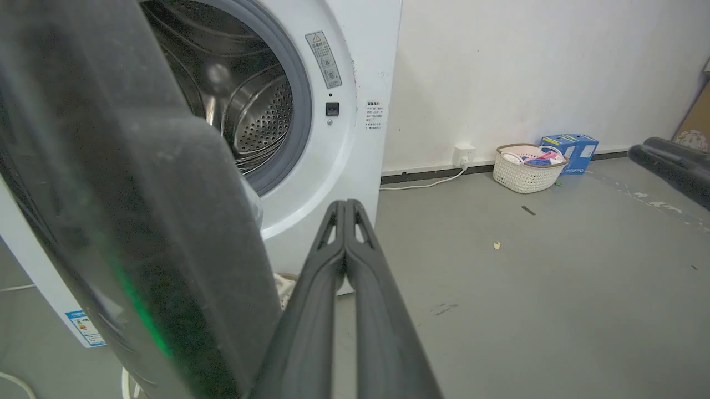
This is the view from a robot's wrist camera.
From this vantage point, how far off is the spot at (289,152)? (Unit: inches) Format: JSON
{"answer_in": 18.0}
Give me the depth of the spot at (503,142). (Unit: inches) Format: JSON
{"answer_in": 51.3}
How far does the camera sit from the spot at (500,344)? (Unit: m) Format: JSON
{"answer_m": 0.613}
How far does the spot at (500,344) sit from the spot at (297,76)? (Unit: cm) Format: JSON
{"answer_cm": 70.3}
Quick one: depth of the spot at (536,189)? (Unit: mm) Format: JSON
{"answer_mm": 1214}
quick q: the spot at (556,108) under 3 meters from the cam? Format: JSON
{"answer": true}
